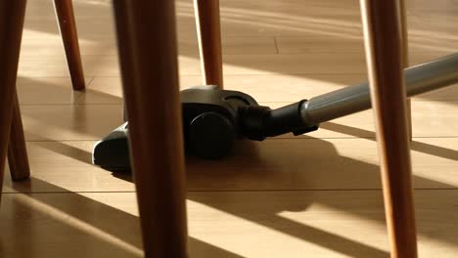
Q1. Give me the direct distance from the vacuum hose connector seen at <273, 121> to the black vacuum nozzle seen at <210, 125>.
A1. Approximately 0.10 metres

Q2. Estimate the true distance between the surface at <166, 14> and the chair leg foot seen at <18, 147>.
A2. Approximately 0.56 metres

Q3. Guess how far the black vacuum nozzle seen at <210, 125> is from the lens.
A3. Approximately 1.50 metres

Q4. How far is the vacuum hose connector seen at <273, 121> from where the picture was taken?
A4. Approximately 1.52 metres

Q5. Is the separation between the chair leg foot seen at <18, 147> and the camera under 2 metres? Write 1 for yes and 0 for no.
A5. 1

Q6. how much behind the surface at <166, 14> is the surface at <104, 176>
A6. Approximately 0.52 metres

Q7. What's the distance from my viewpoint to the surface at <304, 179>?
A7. Approximately 1.47 metres

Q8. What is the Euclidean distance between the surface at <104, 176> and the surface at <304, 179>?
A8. Approximately 0.30 metres

